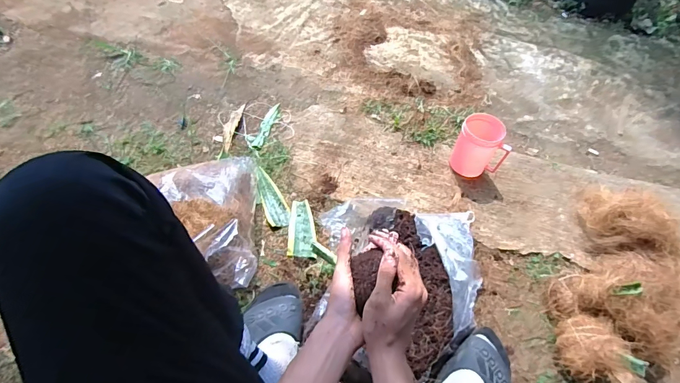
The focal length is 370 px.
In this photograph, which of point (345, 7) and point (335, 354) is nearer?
point (335, 354)

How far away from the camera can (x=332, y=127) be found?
100.4 cm

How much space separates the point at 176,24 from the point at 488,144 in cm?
109.1

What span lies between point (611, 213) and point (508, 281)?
0.26 metres

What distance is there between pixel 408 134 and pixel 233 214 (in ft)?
1.76

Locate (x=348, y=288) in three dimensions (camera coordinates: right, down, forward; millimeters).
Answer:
(12, 125, 476)

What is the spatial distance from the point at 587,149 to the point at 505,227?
45.7 cm

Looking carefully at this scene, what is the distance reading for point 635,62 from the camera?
1.36 meters

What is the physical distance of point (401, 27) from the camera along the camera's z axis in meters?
1.37

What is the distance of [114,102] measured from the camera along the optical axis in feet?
3.36

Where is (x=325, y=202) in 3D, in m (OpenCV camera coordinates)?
(-0.035, 0.026, 0.878)

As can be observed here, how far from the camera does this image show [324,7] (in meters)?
1.40

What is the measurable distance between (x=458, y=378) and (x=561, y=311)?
0.910ft

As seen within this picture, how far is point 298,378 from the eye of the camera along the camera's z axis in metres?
0.41

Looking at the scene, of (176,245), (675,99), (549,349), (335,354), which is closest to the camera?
(176,245)

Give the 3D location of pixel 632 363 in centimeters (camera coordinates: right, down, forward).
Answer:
(50.5, 29.6, 63.8)

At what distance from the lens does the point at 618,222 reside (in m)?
0.79

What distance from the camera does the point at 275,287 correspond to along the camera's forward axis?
0.75 meters

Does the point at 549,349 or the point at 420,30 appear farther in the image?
the point at 420,30

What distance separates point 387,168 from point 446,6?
3.097 ft

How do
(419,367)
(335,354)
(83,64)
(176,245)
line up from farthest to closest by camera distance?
1. (83,64)
2. (419,367)
3. (335,354)
4. (176,245)

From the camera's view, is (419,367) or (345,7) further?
(345,7)

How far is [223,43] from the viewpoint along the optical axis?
1.22m
